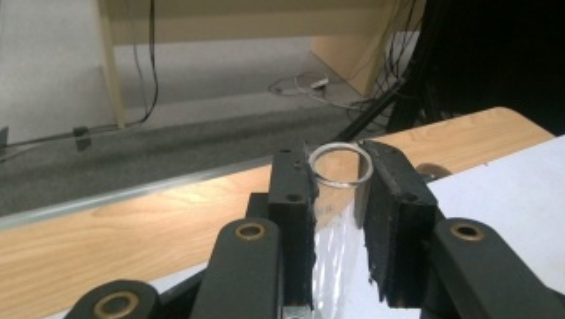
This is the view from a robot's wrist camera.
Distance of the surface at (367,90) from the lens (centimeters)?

Approx. 189.1 cm.

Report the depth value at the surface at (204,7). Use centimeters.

Approx. 136.9 cm.

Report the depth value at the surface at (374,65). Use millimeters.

Approx. 1808 mm.

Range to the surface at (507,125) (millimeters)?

Approx. 538 mm.

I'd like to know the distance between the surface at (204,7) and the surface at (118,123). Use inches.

Approx. 21.8 in.

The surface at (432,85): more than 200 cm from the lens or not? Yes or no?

No.

